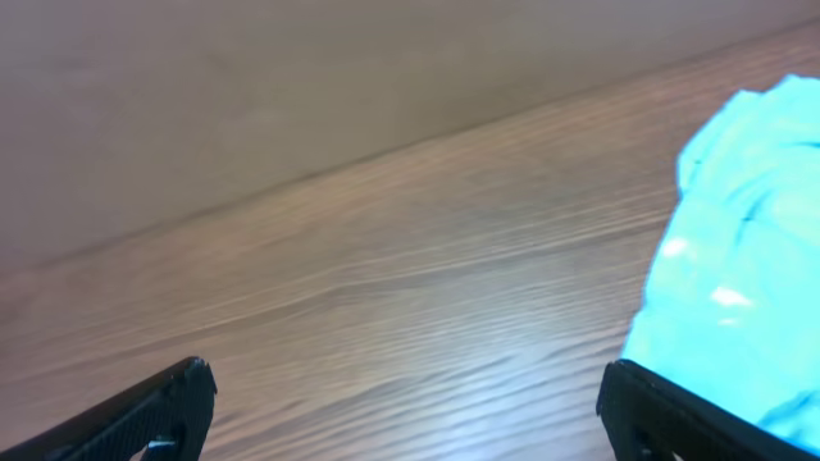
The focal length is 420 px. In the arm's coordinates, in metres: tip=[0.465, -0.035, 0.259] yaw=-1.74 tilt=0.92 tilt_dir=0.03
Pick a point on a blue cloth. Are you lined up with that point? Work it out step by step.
Blue cloth: at (724, 334)
Spot straight below the gripper: (495, 421)
Offset right in the picture ~ 0.172 m
Offset up in the picture ~ 0.056 m
Picture right, in the arm's axes = (cos(yaw), sin(yaw)) = (cos(-1.74), sin(-1.74)) = (-0.168, -0.986)
Picture up, in the arm's axes = (-sin(yaw), cos(yaw)) = (0.986, -0.168)
Move = offset right * picture right + offset up * picture up = 0.172 * (-0.168, -0.986) + 0.056 * (0.986, -0.168) = (0.026, -0.179) m
Target = tip + move = (0.465, -0.035) + (0.026, -0.179) = (0.491, -0.214) m
Length of the move = sqrt(0.026**2 + (-0.179)**2) = 0.181 m
Lined up (within 0.02 m)? 0.181 >= 0.02, so no
